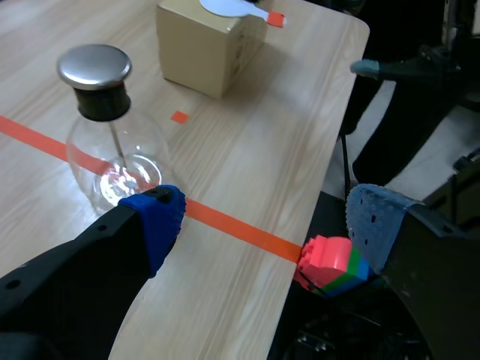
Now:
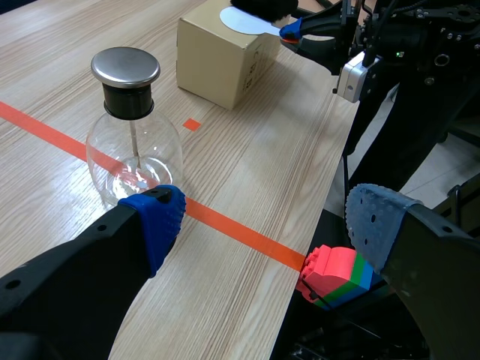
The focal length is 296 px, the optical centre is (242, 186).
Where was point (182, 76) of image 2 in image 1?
[166, 66]
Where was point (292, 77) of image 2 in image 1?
[283, 58]
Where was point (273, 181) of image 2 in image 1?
[266, 171]
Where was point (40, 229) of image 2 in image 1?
[30, 237]
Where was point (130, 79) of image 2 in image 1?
[100, 79]
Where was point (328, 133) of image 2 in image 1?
[323, 114]
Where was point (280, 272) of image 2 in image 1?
[275, 266]
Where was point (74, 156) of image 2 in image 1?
[60, 159]
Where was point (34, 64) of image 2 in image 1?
[14, 64]
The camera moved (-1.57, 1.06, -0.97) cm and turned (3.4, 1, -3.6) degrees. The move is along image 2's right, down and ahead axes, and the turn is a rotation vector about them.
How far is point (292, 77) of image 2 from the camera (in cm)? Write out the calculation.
Same point in image 1: (283, 58)
Lens distortion: small
Without the rotation = (283, 58) rotated by (-3.4, -1, 3.6) degrees = (284, 81)
Parallax in x = 284 − 292 = -8 px, too small to triangulate
Depth by eye ≈ 51.7 cm
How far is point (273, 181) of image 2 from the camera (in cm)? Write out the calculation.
Same point in image 1: (266, 171)
Lens distortion: small
Without the rotation = (266, 171) rotated by (-3.4, -1, 3.6) degrees = (261, 190)
Parallax in x = 261 − 273 = -12 px
Pixels from centre = 261 − 242 = 19 px
Depth = (focal length × move right − pixels from centre × move ahead) / parallax = (296 × (-1.57) − 19 × (-0.97)) / (-12) = (-464.72 − (-18.43)) / (-12) = -446.29 / (-12) = 37.2 cm
